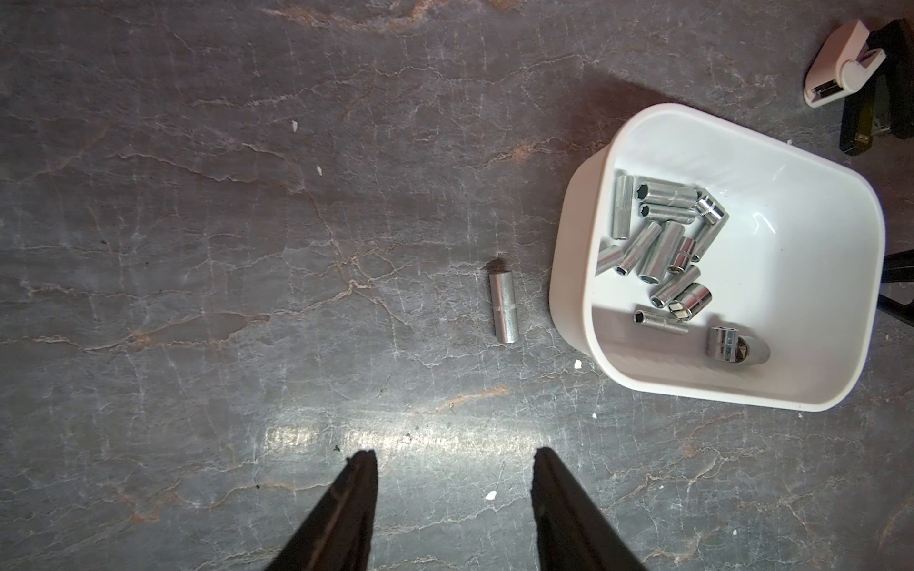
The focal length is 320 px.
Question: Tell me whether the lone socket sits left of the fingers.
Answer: nope

